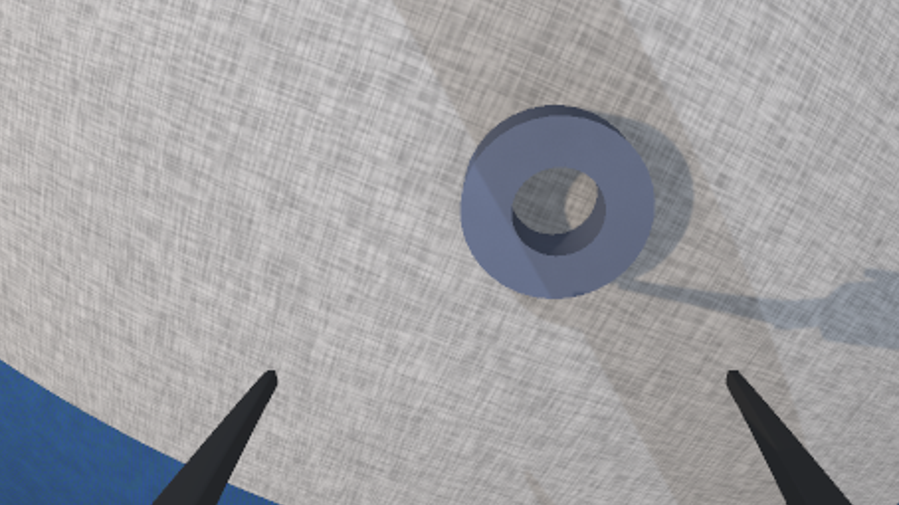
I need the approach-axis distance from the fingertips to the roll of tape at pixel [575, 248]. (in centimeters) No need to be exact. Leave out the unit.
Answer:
8
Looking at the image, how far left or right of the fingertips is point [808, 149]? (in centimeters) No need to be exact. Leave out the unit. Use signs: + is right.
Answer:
+12
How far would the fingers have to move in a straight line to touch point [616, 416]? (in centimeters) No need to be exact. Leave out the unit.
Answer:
14
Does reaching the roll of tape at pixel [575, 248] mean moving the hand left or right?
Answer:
right
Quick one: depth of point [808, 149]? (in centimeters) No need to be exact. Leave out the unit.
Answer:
20
